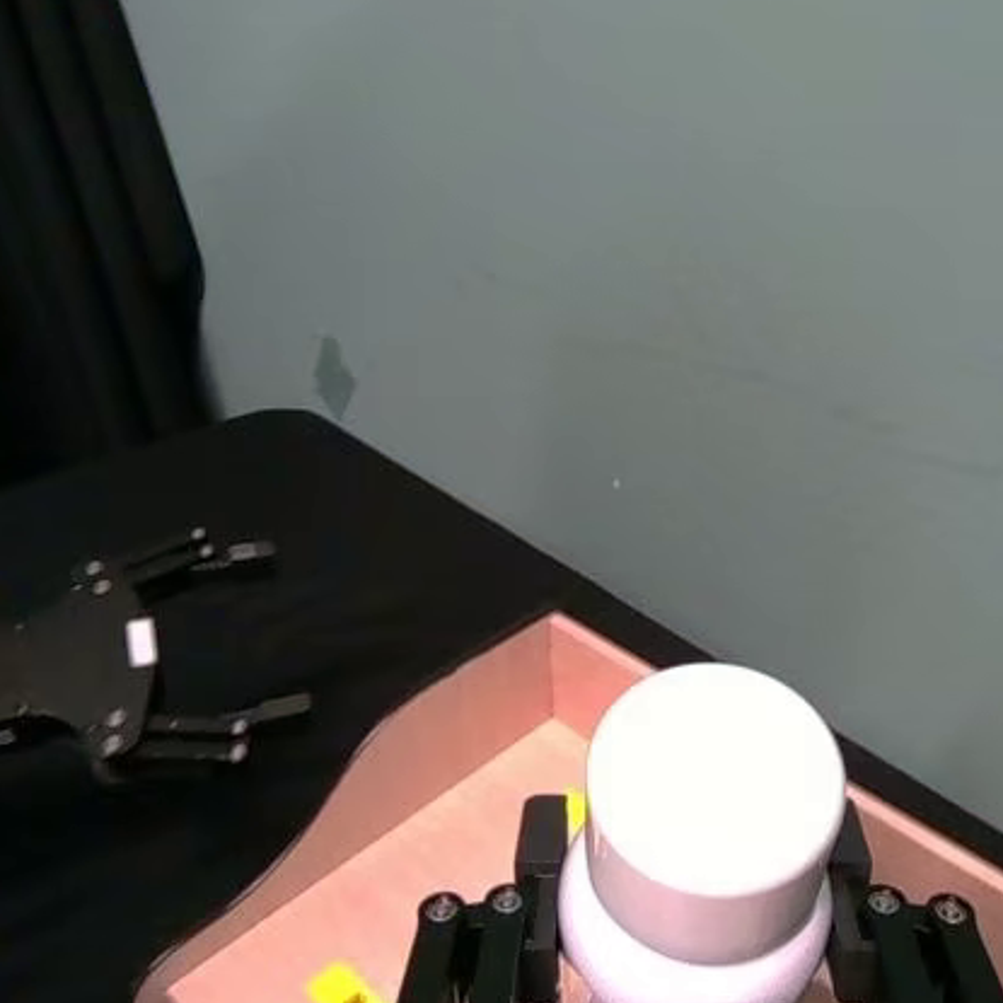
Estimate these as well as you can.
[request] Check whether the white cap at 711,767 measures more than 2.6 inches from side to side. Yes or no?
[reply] No.
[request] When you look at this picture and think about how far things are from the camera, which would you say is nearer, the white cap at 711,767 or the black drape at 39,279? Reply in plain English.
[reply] In the comparison between the white cap at 711,767 and the black drape at 39,279, the closer to the camera is the white cap.
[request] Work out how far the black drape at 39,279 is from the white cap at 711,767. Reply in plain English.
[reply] Taking depth into account, the black drape at 39,279 and the white cap at 711,767 are 956 millimetres apart.
